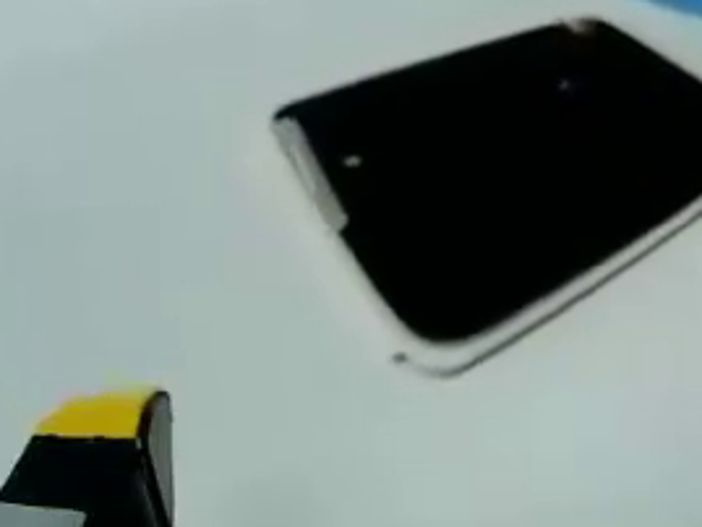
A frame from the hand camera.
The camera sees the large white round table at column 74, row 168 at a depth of 274 mm.
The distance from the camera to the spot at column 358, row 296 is 208 mm.
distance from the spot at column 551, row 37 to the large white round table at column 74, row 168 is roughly 294 mm
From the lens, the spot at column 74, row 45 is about 372 mm away.
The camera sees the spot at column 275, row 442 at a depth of 175 mm.
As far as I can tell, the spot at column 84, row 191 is 261 mm from the camera.
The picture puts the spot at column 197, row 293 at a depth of 216 mm.
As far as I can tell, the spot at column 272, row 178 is 253 mm from the camera.
